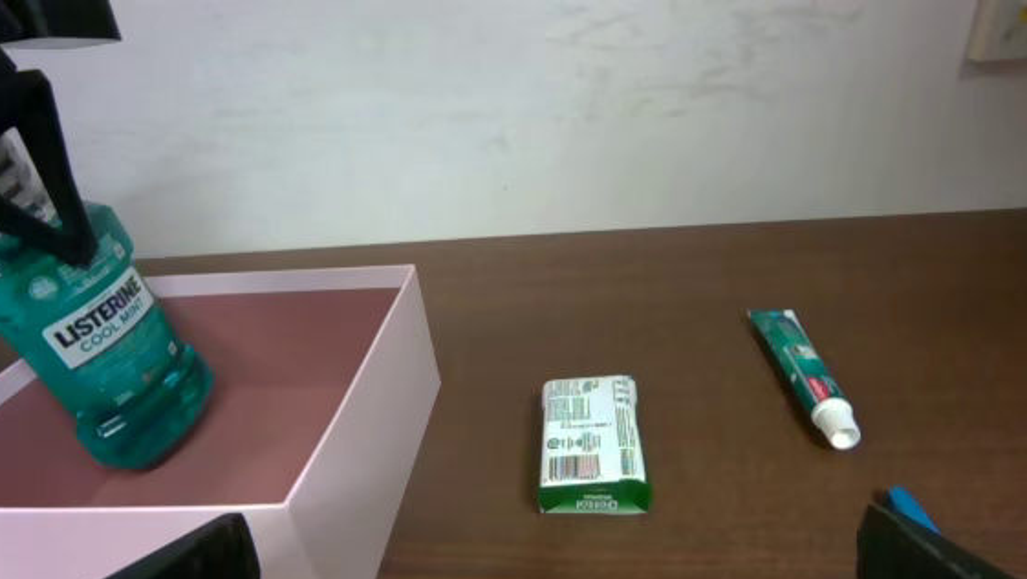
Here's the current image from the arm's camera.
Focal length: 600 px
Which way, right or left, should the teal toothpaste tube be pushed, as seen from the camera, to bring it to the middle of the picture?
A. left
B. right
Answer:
A. left
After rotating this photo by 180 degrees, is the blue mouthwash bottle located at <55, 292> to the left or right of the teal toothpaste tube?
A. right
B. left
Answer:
A. right
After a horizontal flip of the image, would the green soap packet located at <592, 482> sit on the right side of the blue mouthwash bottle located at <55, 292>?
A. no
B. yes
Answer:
A. no
